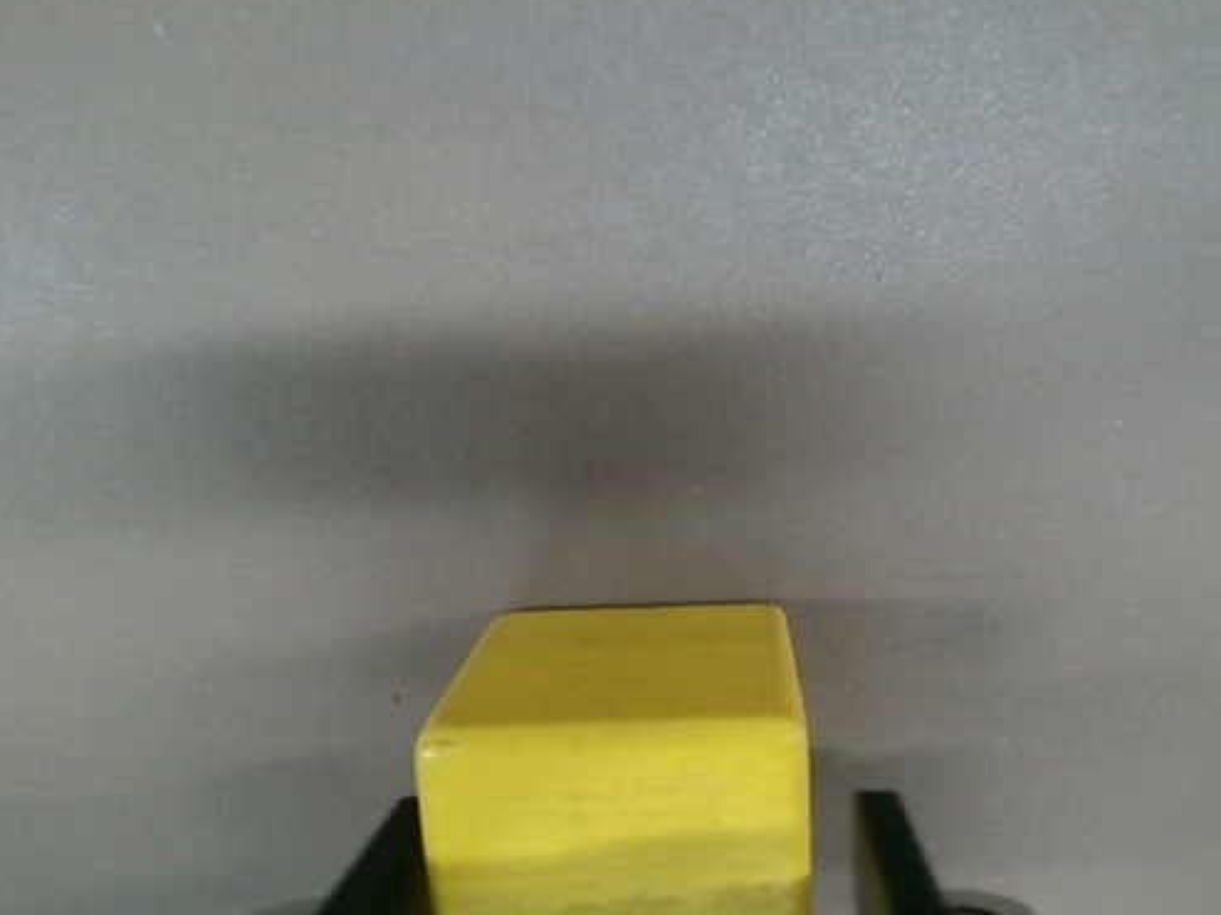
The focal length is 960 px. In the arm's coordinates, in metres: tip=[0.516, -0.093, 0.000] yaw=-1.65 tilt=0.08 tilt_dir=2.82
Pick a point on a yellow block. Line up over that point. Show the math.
Yellow block: pixel (611, 757)
Going straight down, the gripper lands at: (649, 831)
Offset right in the image ≈ -0.001 m
Offset up in the image ≈ 0.034 m
Image right, in the arm's axes = (cos(yaw), sin(yaw)) = (cos(-1.65), sin(-1.65)) = (-0.079, -0.997)
Image up, in the arm's axes = (-sin(yaw), cos(yaw)) = (0.997, -0.079)
Move = offset right · image right + offset up · image up = -0.001 · (-0.079, -0.997) + 0.034 · (0.997, -0.079) = (0.034, -0.002) m
New position = tip + move = (0.516, -0.093) + (0.034, -0.002) = (0.550, -0.095) m
Length of the move = √(0.034² + (-0.002)²) = 0.034 m
Lined up before moving (within 0.02 m)? 0.034 ≥ 0.02, so no
